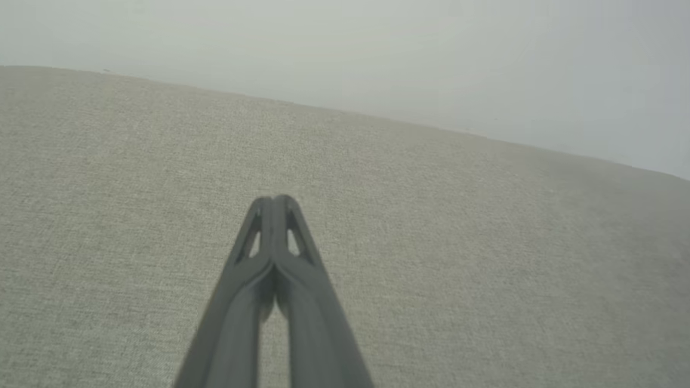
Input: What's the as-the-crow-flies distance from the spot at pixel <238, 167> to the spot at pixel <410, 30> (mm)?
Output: Approximately 408 mm
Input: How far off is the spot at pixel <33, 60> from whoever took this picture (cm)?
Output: Approximately 53.5 cm
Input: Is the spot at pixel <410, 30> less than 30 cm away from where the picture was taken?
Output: No
